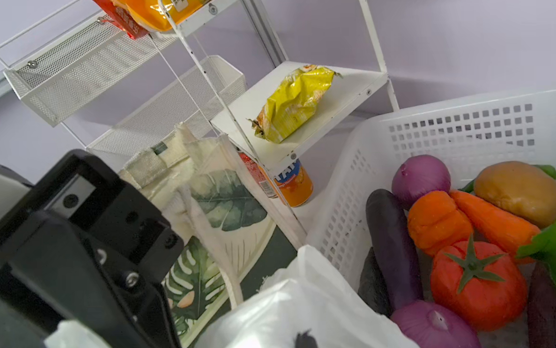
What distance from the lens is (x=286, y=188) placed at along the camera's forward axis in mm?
532

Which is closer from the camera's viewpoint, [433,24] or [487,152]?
[487,152]

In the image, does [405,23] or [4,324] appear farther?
[405,23]

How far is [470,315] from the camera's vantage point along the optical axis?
0.26 metres

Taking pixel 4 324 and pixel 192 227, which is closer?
pixel 4 324

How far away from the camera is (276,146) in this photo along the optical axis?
409 millimetres

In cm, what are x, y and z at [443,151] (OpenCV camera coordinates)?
(22.6, -2.9, 42.0)

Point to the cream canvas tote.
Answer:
[187, 173]

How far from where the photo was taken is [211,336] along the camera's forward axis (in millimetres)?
110

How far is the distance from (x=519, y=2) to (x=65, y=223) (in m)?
0.47

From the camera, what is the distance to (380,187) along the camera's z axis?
45.0 cm

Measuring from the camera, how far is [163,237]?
0.17 meters

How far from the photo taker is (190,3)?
1.006ft

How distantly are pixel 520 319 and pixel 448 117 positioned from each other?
227mm

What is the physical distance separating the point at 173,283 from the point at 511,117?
0.40 metres

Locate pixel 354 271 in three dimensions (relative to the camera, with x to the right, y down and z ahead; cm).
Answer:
(9.2, 10.9, 37.5)

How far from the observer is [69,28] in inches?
24.03

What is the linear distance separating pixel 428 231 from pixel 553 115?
0.607ft
